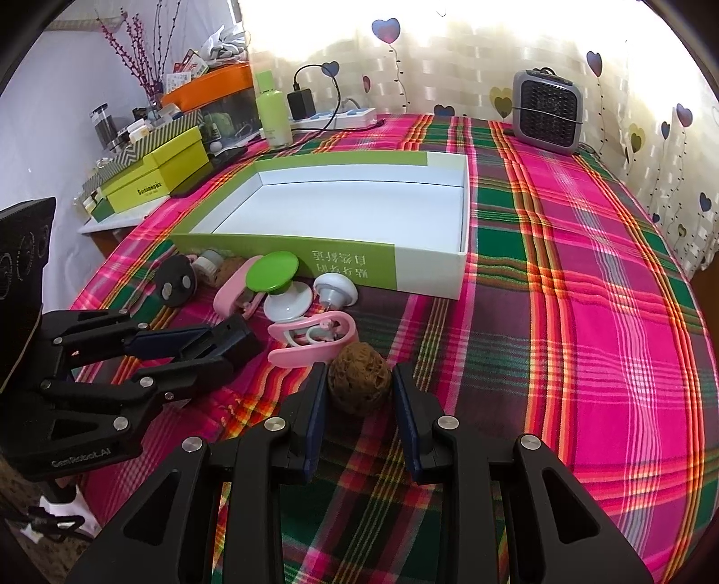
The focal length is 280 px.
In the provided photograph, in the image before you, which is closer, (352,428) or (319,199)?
(352,428)

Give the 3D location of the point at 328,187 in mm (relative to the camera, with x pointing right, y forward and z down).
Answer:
(-30, 270, -119)

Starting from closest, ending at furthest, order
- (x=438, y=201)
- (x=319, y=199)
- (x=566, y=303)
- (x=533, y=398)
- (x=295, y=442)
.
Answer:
(x=295, y=442)
(x=533, y=398)
(x=566, y=303)
(x=438, y=201)
(x=319, y=199)

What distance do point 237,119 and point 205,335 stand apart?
0.663 meters

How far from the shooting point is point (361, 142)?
367mm

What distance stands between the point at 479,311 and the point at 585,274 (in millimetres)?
99

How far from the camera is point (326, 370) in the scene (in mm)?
115

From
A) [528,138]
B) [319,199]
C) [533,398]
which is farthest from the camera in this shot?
[528,138]

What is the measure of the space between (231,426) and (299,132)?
548 millimetres

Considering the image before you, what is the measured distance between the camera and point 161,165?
1.231 ft

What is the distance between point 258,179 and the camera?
299 millimetres

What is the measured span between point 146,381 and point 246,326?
2.50 inches

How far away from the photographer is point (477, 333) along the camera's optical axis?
13.9 centimetres

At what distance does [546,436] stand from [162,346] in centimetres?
21.0

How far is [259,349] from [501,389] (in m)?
0.131

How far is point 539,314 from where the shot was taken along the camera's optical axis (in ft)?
0.451

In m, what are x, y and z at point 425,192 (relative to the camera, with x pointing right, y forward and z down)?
(0.063, 0.236, -0.100)

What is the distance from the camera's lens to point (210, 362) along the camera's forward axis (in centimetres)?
12.4

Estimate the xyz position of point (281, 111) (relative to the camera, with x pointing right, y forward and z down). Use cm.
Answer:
(-13.1, 37.9, -32.7)

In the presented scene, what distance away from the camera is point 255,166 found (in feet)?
0.948

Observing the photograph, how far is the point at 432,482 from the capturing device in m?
0.067

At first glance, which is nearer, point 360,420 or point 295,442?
point 295,442

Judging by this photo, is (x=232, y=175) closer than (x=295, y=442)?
No
